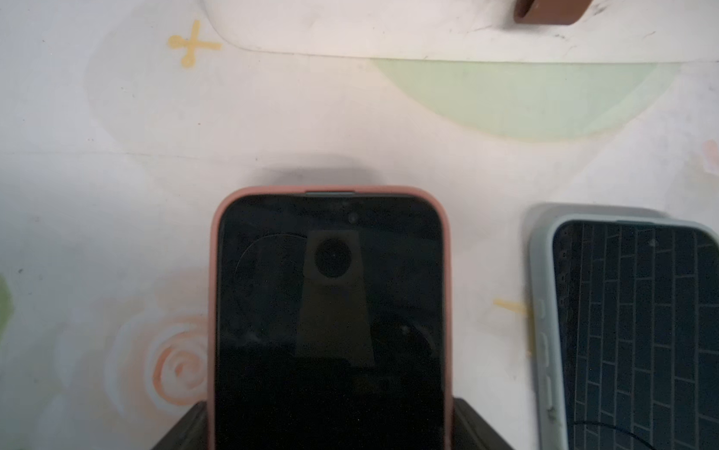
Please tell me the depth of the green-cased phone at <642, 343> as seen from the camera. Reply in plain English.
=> The green-cased phone at <642, 343> appears at a camera distance of 0.120 metres.
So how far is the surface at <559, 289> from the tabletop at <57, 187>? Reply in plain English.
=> The estimated distance from the tabletop at <57, 187> to the surface at <559, 289> is 0.203 metres.
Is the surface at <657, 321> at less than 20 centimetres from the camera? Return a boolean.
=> True
